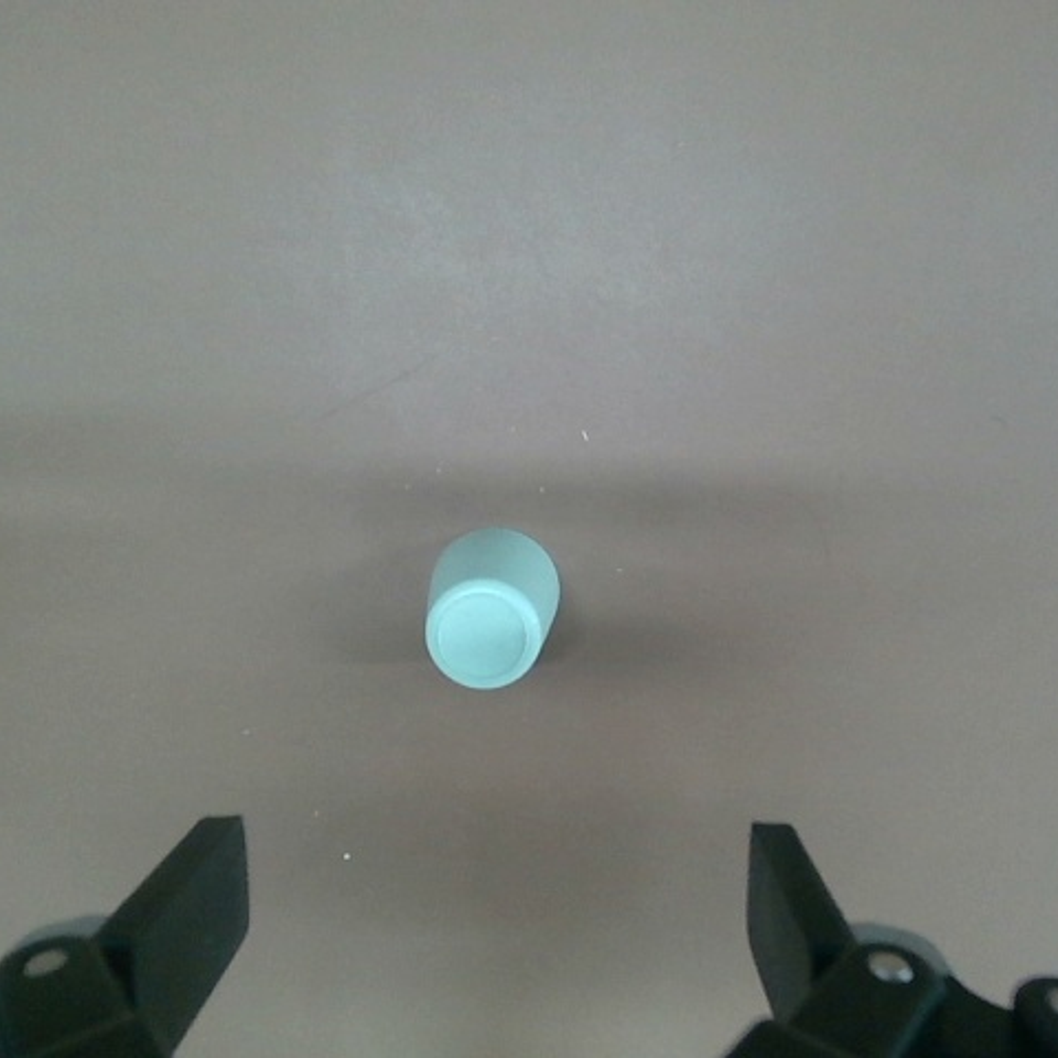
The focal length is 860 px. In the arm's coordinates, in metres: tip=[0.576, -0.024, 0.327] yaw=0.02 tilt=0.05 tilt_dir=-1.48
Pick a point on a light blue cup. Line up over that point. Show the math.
Light blue cup: at (492, 616)
Where the gripper would land: (536, 540)
Offset right in the image ~ -0.020 m
Offset up in the image ~ -0.024 m
Image right, in the arm's axes = (cos(yaw), sin(yaw)) = (cos(0.02), sin(0.02)) = (1.000, 0.020)
Image up, in the arm's axes = (-sin(yaw), cos(yaw)) = (-0.020, 1.000)
Move = offset right * image right + offset up * image up = -0.020 * (1.000, 0.020) + (-0.024) * (-0.020, 1.000) = (-0.020, -0.024) m
Goal = tip + move = (0.576, -0.024) + (-0.020, -0.024) = (0.556, -0.048) m
Distance to move = sqrt((-0.020)**2 + (-0.024)**2) = 0.031 m
Lined up to begin with (within 0.02 m)? 0.031 >= 0.02, so no
